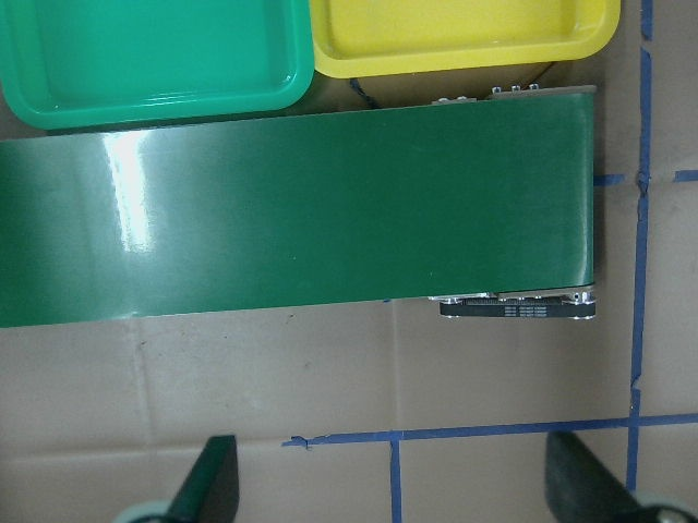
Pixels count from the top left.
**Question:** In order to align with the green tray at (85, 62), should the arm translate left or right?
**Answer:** From what I can see, left.

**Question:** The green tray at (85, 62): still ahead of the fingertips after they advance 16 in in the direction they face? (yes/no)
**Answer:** no

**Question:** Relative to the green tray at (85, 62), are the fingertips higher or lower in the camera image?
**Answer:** The fingertips are lower in the camera image.

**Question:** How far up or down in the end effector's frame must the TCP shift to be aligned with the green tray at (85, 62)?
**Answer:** It's 8.2 in up in the gripper's frame.

